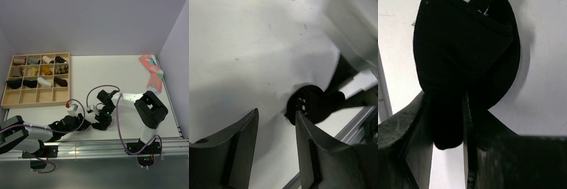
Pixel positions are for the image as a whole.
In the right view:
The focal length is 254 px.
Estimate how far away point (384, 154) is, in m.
0.050
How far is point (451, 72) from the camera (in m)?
0.115
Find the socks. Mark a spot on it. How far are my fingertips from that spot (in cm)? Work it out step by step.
Where the fingertips would meet: pixel (449, 89), depth ~ 14.9 cm
Socks: pixel (466, 44), depth ~ 10.9 cm
Ahead = object depth - fingertip depth = 10.9 - 14.9 = -4.0 cm
Right of the fingertips ~ 0.9 cm
Down from the fingertips ~ -2.5 cm
Straight-line distance = sqrt(ahead**2 + right**2 + down**2) = sqrt((-4.0)**2 + 0.9**2 + (-2.5)**2) = 4.8 cm
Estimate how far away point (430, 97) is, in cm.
12.1
